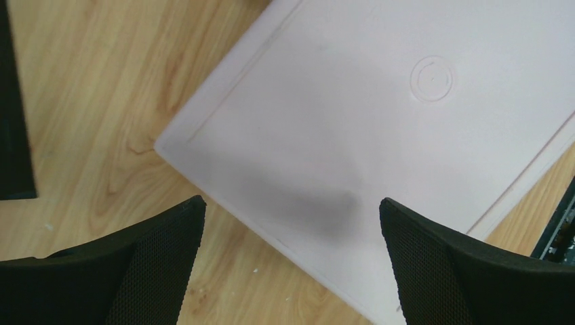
d(the surface at 169,297, the surface at 302,68):
0.124 m
the surface at 367,267 distance to camera:
0.177 m
less depth (the surface at 344,55 vs the surface at 169,297):
the surface at 169,297
